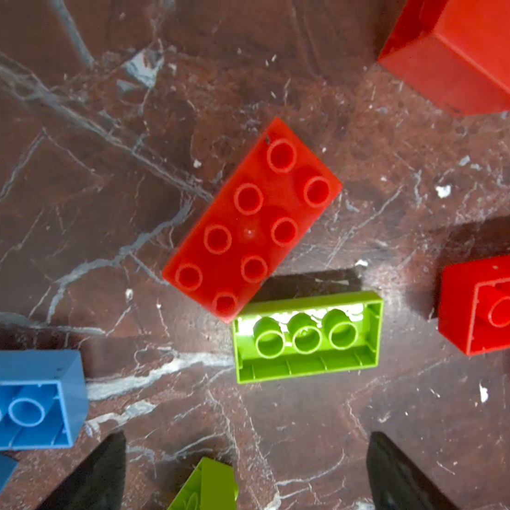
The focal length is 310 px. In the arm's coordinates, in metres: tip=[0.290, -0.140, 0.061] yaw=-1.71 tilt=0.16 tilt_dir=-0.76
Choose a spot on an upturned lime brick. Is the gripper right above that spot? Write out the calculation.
Upturned lime brick: at (308, 337)
Where the gripper would land: (233, 362)
Gap right in the image ≈ 0.034 m
Gap up in the image ≈ 0.008 m
Image right, in the arm's axes = (cos(yaw), sin(yaw)) = (cos(-1.71), sin(-1.71)) = (-0.139, -0.990)
Image up, in the arm's axes = (-sin(yaw), cos(yaw)) = (0.990, -0.139)
Move = gap right × image right + gap up × image up = 0.034 × (-0.139, -0.990) + 0.008 × (0.990, -0.139) = (0.003, -0.035) m
Target = tip + move = (0.290, -0.140) + (0.003, -0.035) = (0.293, -0.175) m
Length of the move = √(0.003² + (-0.035)²) = 0.035 m
Lined up (within 0.02 m)? 0.035 ≥ 0.02, so no
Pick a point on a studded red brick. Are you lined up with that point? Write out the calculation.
Studded red brick: at (252, 220)
Where the gripper would land: (233, 362)
Gap right in the image ≈ 0.007 m
Gap up in the image ≈ 0.060 m
Image right, in the arm's axes = (cos(yaw), sin(yaw)) = (cos(-1.71), sin(-1.71)) = (-0.139, -0.990)
Image up, in the arm's axes = (-sin(yaw), cos(yaw)) = (0.990, -0.139)
Move = gap right × image right + gap up × image up = 0.007 × (-0.139, -0.990) + 0.060 × (0.990, -0.139) = (0.058, -0.015) m
Target = tip + move = (0.290, -0.140) + (0.058, -0.015) = (0.348, -0.155) m
Length of the move = √(0.058² + (-0.015)²) = 0.060 m
Lined up (within 0.02 m)? 0.060 ≥ 0.02, so no
